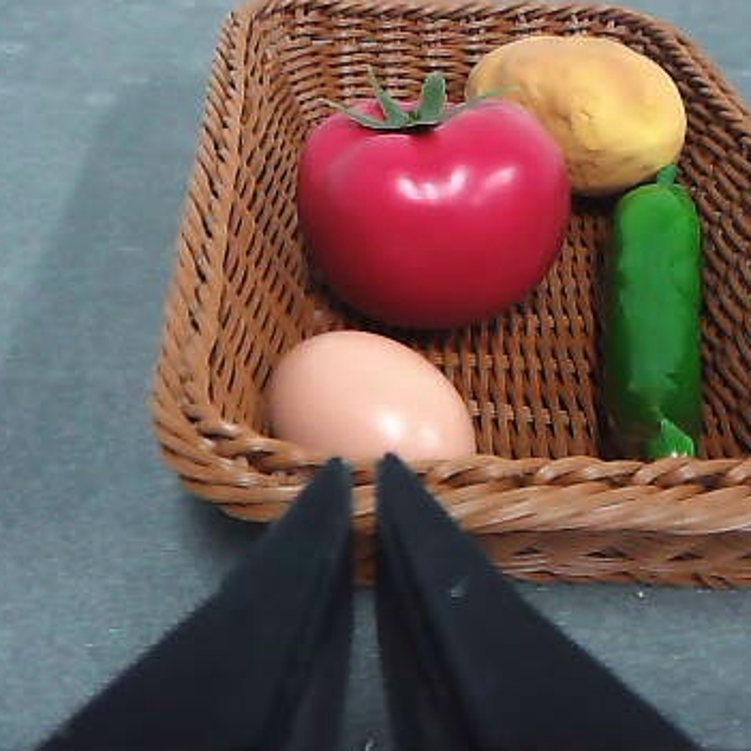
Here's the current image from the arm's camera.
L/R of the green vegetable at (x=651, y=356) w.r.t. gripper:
Right.
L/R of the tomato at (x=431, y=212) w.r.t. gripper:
Right.
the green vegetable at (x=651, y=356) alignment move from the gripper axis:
3.2 in to the right, then 2.1 in down.
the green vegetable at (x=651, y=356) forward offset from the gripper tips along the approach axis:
5.7 in.
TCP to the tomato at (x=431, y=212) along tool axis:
6.4 in.
